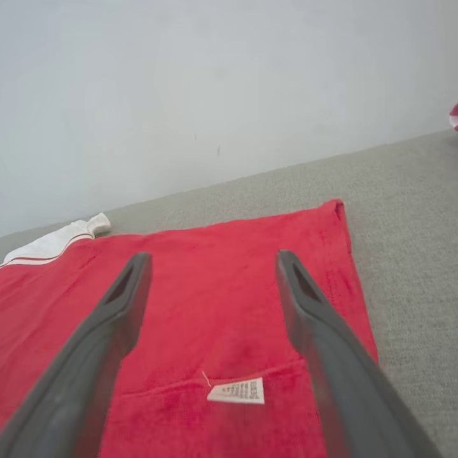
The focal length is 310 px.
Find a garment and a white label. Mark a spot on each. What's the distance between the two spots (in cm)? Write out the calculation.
Garment: at (214, 331), depth ≈ 20.9 cm
White label: at (242, 392), depth ≈ 16.9 cm
Gap in the image plane ≈ 2.8 cm
Depth gap = 20.9 - 16.9 = 4.0 cm
Distance = √(gap in the image plane² + depth gap²) = √(2.8² + 4.0²) = 4.9 cm
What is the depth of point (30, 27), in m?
0.526
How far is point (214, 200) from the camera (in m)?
0.392
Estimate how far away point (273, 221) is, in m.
0.294
